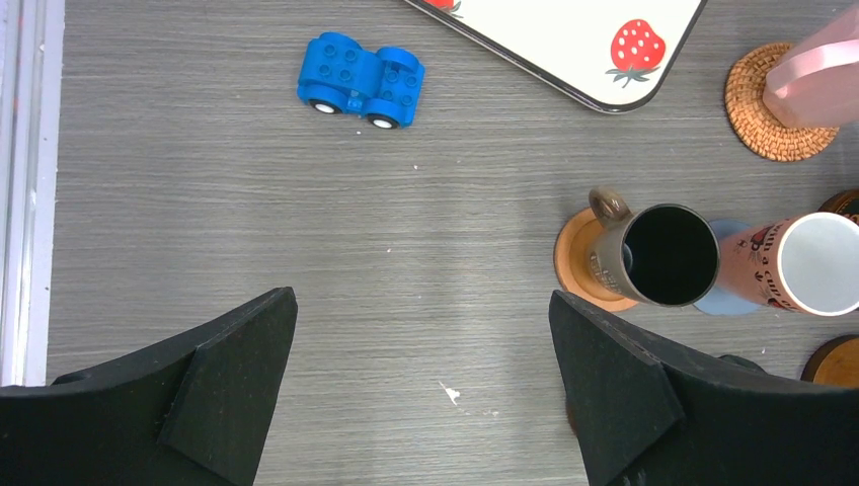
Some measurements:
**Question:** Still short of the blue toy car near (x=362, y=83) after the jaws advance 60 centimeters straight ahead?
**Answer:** No.

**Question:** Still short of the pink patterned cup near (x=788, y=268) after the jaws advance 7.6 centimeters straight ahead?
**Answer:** Yes.

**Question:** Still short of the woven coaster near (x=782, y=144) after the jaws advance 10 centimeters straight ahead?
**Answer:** Yes.

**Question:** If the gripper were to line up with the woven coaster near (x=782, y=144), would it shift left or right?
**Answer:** To center on the woven coaster near (x=782, y=144), the arm must translate right.

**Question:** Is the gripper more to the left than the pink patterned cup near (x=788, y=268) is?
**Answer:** Yes.

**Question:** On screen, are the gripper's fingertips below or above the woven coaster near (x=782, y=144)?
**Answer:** In the frame, the gripper's fingertips are below the woven coaster near (x=782, y=144).

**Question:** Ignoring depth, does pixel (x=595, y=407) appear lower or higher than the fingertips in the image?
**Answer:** In the image, pixel (x=595, y=407) appears lower than the fingertips.

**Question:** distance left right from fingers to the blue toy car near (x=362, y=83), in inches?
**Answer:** Taken left-right from the claw, the blue toy car near (x=362, y=83) is located 1.9 inches to the left.

